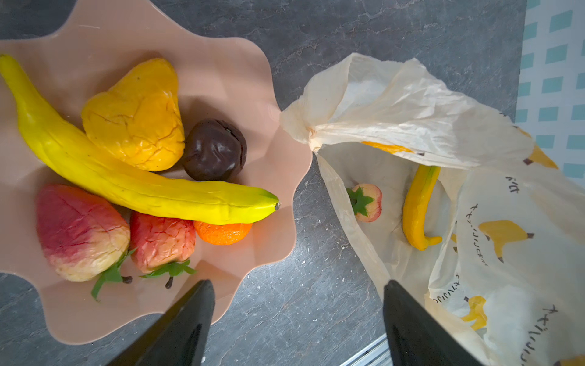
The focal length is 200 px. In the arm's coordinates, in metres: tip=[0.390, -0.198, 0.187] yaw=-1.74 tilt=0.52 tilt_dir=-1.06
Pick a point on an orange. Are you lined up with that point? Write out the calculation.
Orange: at (221, 232)
Spot straight below the gripper: (251, 226)
Gap right in the image ≈ -0.022 m
Gap up in the image ≈ -0.013 m
Image right, in the arm's axes = (cos(yaw), sin(yaw)) = (cos(-1.74), sin(-1.74)) = (-0.168, -0.986)
Image up, in the arm's axes = (-sin(yaw), cos(yaw)) = (0.986, -0.168)
Move = gap right × image right + gap up × image up = -0.022 × (-0.168, -0.986) + (-0.013) × (0.986, -0.168) = (-0.009, 0.024) m
New position = tip + move = (0.390, -0.198) + (-0.009, 0.024) = (0.381, -0.174) m
Length of the move = √((-0.009)² + 0.024²) = 0.026 m
Lined up (within 0.02 m)? 0.026 ≥ 0.02, so no
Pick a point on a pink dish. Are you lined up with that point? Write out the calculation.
Pink dish: at (221, 63)
Spot straight below the gripper: (251, 226)
Gap right in the image ≈ -0.015 m
Gap up in the image ≈ 0.130 m
Image right, in the arm's axes = (cos(yaw), sin(yaw)) = (cos(-1.74), sin(-1.74)) = (-0.168, -0.986)
Image up, in the arm's axes = (-sin(yaw), cos(yaw)) = (0.986, -0.168)
Move = gap right × image right + gap up × image up = -0.015 × (-0.168, -0.986) + 0.130 × (0.986, -0.168) = (0.131, -0.007) m
New position = tip + move = (0.390, -0.198) + (0.131, -0.007) = (0.521, -0.205) m
Length of the move = √(0.131² + (-0.007)²) = 0.131 m
Lined up (within 0.02 m)? 0.131 ≥ 0.02, so no
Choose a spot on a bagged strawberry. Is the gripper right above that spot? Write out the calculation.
Bagged strawberry: at (367, 202)
Spot straight below the gripper: (251, 226)
Gap right in the image ≈ 0.169 m
Gap up in the image ≈ -0.009 m (measured in the arm's xy plane; from this camera angle, the point appears above the landing spot)
Image right, in the arm's axes = (cos(yaw), sin(yaw)) = (cos(-1.74), sin(-1.74)) = (-0.168, -0.986)
Image up, in the arm's axes = (-sin(yaw), cos(yaw)) = (0.986, -0.168)
Move = gap right × image right + gap up × image up = 0.169 × (-0.168, -0.986) + (-0.009) × (0.986, -0.168) = (-0.037, -0.165) m
New position = tip + move = (0.390, -0.198) + (-0.037, -0.165) = (0.353, -0.363) m
Length of the move = √((-0.037)² + (-0.165)²) = 0.169 m
Lined up (within 0.02 m)? 0.169 ≥ 0.02, so no
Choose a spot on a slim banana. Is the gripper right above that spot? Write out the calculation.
Slim banana: at (417, 206)
Spot straight below the gripper: (251, 226)
Gap right in the image ≈ 0.291 m
Gap up in the image ≈ -0.031 m (measured in the arm's xy plane; from this camera angle, the point appears above the landing spot)
Image right, in the arm's axes = (cos(yaw), sin(yaw)) = (cos(-1.74), sin(-1.74)) = (-0.168, -0.986)
Image up, in the arm's axes = (-sin(yaw), cos(yaw)) = (0.986, -0.168)
Move = gap right × image right + gap up × image up = 0.291 × (-0.168, -0.986) + (-0.031) × (0.986, -0.168) = (-0.079, -0.282) m
New position = tip + move = (0.390, -0.198) + (-0.079, -0.282) = (0.311, -0.480) m
Length of the move = √((-0.079)² + (-0.282)²) = 0.293 m
Lined up (within 0.02 m)? 0.293 ≥ 0.02, so no
